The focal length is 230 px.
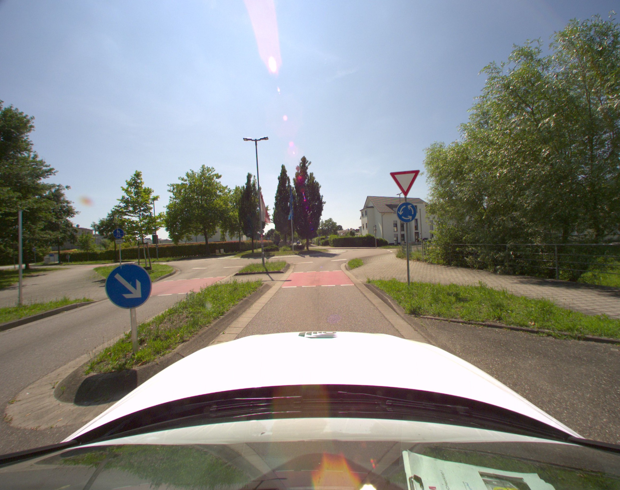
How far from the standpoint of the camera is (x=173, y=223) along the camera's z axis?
3533cm

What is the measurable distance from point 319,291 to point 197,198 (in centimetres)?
3793

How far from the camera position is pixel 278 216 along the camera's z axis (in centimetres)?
3429

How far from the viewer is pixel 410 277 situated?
8.74 metres

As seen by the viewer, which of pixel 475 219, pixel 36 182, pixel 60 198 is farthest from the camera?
pixel 60 198

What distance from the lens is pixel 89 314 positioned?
6.09 metres

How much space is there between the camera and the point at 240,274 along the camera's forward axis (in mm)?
12435

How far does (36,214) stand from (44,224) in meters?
4.03

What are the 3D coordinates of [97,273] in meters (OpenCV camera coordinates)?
(-17.31, 2.32, 18.48)

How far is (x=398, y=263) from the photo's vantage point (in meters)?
13.1

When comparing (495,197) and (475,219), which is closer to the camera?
(495,197)

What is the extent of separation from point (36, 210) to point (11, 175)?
2729 mm

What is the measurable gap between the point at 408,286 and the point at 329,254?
18827 millimetres

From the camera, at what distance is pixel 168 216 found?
35.5 meters

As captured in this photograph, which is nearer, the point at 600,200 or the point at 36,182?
the point at 600,200

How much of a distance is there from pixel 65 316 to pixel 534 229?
45.9 feet

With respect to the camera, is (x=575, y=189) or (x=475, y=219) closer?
(x=575, y=189)

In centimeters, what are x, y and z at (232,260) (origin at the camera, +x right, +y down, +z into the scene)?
(-793, 166, 2247)

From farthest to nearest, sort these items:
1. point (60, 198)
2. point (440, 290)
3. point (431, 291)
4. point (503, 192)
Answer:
point (60, 198) > point (503, 192) > point (440, 290) > point (431, 291)

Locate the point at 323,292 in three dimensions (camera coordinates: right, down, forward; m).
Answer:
(0.28, 1.48, 7.20)

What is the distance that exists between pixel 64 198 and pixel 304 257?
29.3 metres

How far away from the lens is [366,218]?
51761 millimetres

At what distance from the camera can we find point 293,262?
17819 millimetres
